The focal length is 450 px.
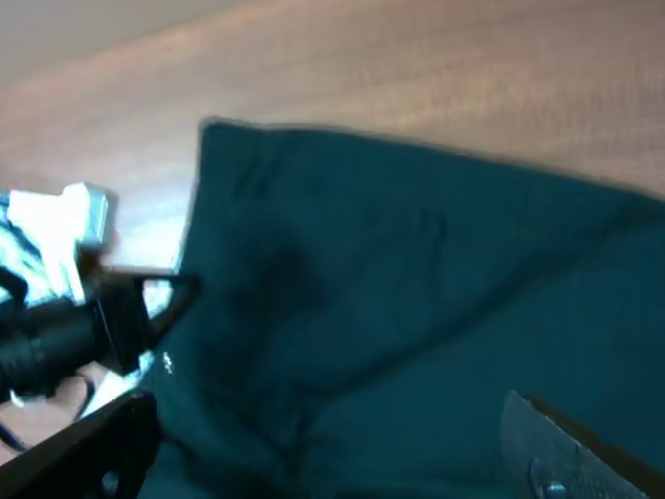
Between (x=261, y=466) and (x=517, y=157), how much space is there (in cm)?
33.4

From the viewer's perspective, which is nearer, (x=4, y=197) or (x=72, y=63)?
(x=4, y=197)

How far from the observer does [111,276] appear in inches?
12.19

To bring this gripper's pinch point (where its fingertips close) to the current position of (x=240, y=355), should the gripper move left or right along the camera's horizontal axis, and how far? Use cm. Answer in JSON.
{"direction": "left", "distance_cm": 8.3}

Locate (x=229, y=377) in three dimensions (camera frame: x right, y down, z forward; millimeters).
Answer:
(-94, 117, 411)

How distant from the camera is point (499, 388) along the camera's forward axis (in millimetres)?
332

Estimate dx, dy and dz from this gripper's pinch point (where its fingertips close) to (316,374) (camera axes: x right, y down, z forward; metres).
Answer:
(-0.013, 0.072, 0.286)

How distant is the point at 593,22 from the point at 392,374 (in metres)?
0.32

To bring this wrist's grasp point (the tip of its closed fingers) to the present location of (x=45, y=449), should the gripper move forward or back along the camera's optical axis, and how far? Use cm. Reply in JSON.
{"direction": "back", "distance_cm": 2.9}

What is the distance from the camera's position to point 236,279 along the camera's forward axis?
16.86 inches

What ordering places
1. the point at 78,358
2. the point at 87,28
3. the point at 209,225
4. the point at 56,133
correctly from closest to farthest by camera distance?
the point at 78,358
the point at 209,225
the point at 87,28
the point at 56,133

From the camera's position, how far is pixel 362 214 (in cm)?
39.5

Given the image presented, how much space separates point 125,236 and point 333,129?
256 mm

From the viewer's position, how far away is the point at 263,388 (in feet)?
1.30

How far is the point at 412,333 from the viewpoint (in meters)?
0.36

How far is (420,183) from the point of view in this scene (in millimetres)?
381

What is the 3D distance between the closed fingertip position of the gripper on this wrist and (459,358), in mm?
273

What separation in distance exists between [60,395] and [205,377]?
18.9 cm

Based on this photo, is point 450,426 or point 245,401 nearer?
point 450,426

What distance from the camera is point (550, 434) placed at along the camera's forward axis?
7.5cm

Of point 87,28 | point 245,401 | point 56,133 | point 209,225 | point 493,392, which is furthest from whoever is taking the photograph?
point 56,133

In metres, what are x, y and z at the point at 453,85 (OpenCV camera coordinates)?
(0.105, -0.141, 0.386)

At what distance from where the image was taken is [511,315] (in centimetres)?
33.8

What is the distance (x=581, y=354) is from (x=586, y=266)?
0.06 m

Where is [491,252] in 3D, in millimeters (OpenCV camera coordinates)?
(124, 3, 351)

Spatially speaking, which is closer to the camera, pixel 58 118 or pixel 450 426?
pixel 450 426

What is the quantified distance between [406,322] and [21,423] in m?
0.45
